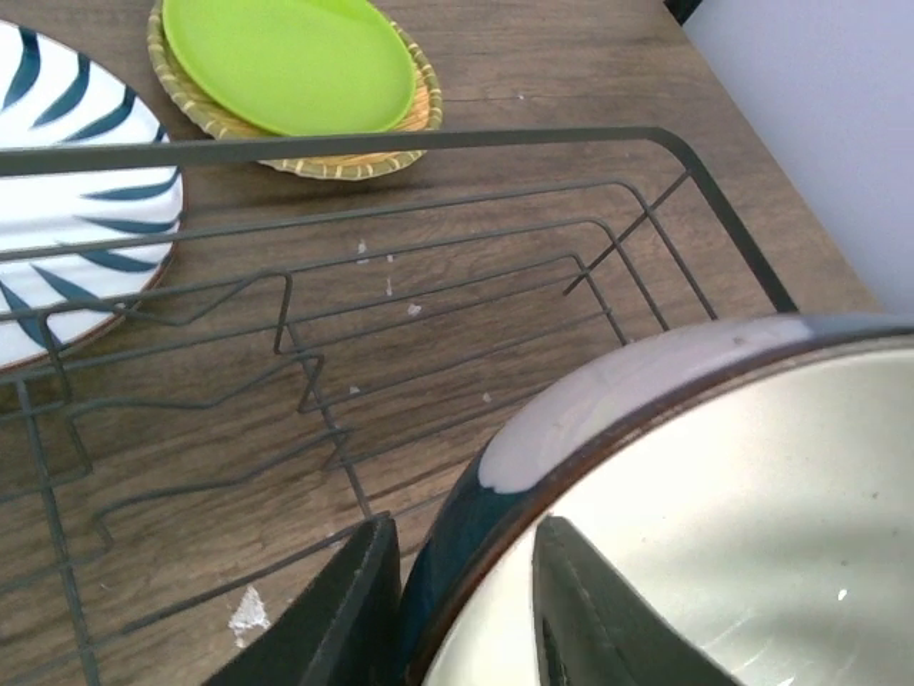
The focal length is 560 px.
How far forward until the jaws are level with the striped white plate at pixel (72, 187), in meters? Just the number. 0.205
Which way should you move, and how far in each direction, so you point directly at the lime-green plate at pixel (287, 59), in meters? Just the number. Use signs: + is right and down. -0.111, -0.089
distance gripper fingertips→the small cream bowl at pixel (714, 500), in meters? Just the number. 0.059
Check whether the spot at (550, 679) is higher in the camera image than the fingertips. no
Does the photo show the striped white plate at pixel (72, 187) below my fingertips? no
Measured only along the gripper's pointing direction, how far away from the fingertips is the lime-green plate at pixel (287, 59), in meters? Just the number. 0.322
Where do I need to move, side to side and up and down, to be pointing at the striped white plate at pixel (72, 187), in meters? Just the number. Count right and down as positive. -0.191, -0.029
